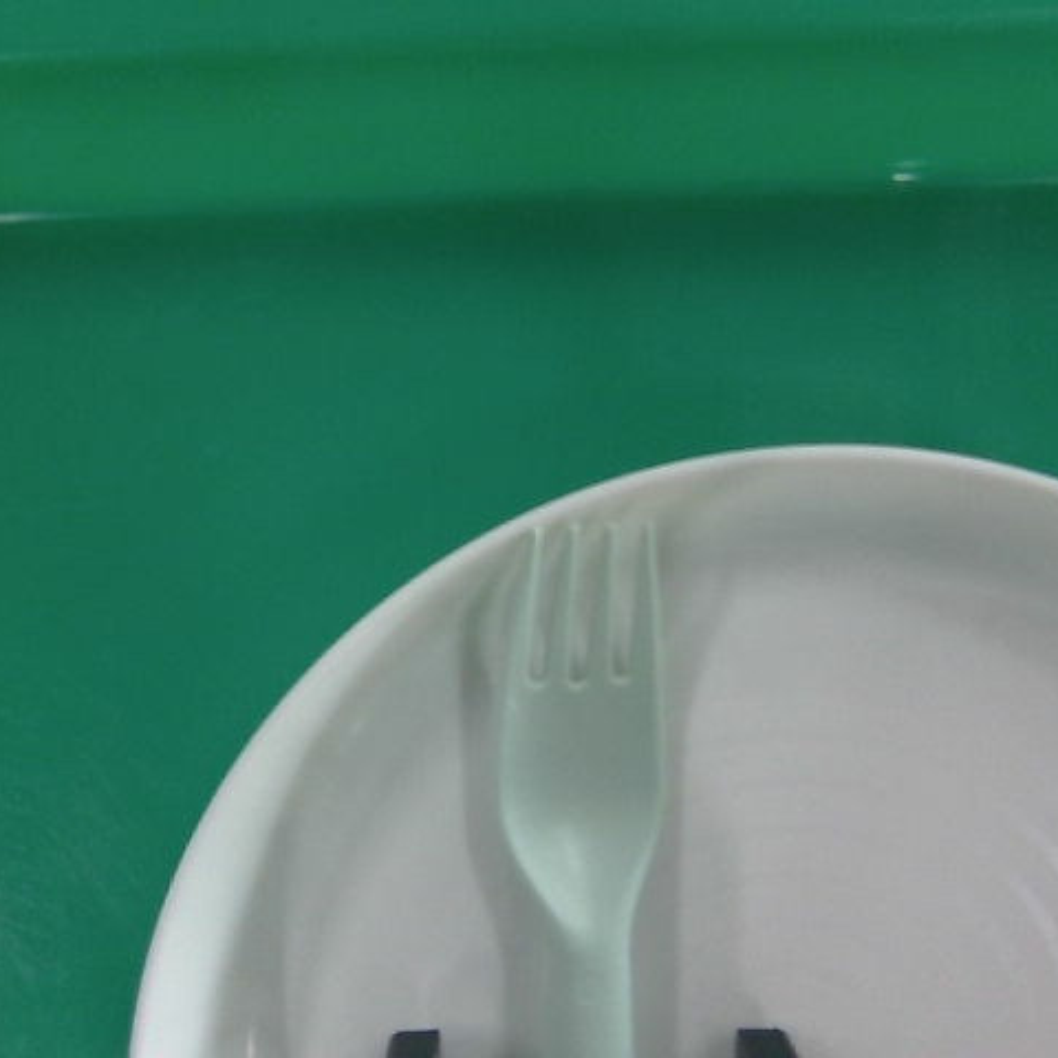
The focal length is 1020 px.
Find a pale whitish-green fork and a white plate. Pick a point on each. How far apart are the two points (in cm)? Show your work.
Pale whitish-green fork: pixel (583, 794), depth ≈ 14.8 cm
White plate: pixel (944, 843), depth ≈ 15.0 cm
Gap across the image ≈ 5.4 cm
Depth gap = 15.0 - 14.8 = 0.2 cm
Total distance = sqrt(gap across the image^2 + depth gap^2) = sqrt(5.4^2 + 0.2^2) = 5.4 cm
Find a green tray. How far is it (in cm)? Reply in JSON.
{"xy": [214, 309], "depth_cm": 15.4}
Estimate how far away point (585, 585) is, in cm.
14.5
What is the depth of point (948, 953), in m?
0.15
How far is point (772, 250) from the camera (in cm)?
15.2
